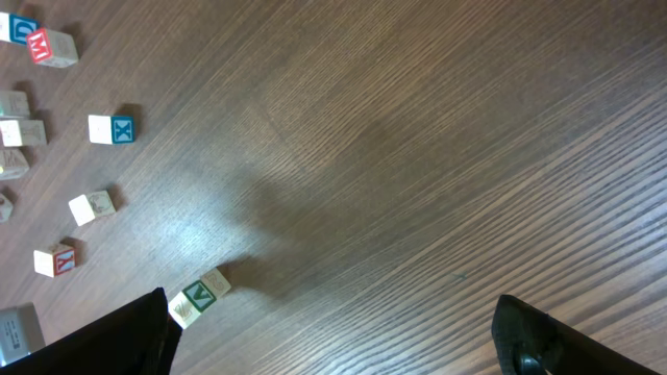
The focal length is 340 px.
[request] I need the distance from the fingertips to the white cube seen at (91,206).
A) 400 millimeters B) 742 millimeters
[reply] A
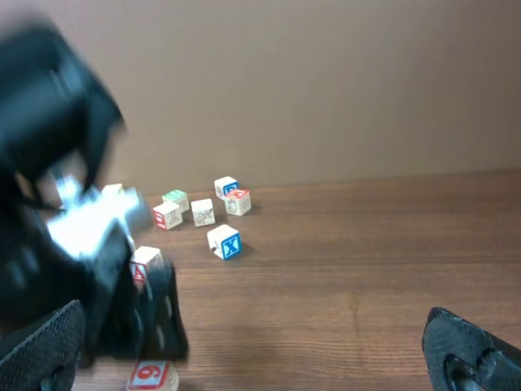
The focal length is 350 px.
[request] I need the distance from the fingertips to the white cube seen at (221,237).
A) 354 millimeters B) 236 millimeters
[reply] A
